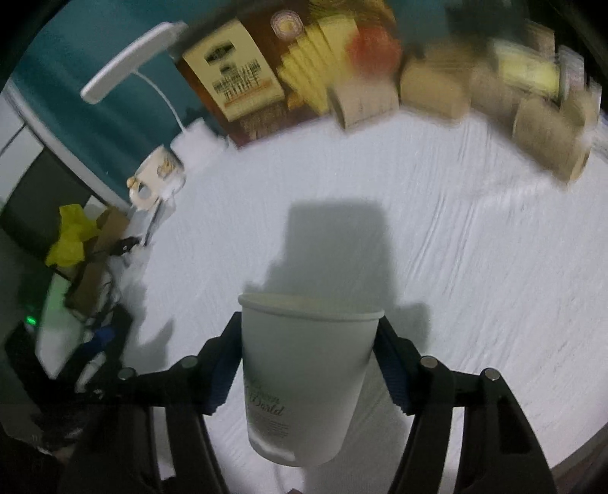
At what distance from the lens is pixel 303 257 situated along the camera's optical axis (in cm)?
21.2

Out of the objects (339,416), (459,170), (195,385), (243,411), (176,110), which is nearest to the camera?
(195,385)

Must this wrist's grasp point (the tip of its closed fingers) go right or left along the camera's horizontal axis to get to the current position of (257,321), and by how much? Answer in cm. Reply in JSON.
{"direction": "left", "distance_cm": 1.9}

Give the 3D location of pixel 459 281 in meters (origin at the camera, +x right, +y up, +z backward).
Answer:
(0.113, -0.020, -0.145)

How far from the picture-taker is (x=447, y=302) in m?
0.142

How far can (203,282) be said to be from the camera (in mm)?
248

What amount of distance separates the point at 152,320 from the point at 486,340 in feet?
1.181

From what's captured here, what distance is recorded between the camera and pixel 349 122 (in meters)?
0.264

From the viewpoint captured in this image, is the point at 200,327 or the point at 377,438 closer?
the point at 377,438

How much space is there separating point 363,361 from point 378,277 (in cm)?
9.6

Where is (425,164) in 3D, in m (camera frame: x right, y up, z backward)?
(0.125, 0.095, -0.210)

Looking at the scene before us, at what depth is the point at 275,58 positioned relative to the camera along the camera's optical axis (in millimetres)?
243

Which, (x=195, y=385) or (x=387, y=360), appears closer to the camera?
(x=195, y=385)

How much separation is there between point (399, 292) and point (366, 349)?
86mm

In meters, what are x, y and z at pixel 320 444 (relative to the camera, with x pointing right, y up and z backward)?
(0.006, -0.087, -0.080)

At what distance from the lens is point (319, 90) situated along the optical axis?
0.290 meters

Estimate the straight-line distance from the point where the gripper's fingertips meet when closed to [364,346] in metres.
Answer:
0.048

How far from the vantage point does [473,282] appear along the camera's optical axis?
0.139m

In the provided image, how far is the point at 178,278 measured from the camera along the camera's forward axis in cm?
27.2

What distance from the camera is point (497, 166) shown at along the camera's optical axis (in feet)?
0.558

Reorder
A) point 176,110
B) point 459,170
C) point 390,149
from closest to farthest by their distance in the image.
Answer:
1. point 459,170
2. point 390,149
3. point 176,110

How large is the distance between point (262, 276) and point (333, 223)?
0.084 metres

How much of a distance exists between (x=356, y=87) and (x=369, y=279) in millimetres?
241

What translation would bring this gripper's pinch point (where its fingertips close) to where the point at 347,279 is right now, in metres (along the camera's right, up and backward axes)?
(0.032, 0.016, -0.055)

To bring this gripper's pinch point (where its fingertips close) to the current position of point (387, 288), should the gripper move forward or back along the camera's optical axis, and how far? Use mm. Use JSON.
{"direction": "forward", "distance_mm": 38}

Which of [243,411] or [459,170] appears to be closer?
[243,411]

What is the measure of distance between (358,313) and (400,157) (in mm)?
216
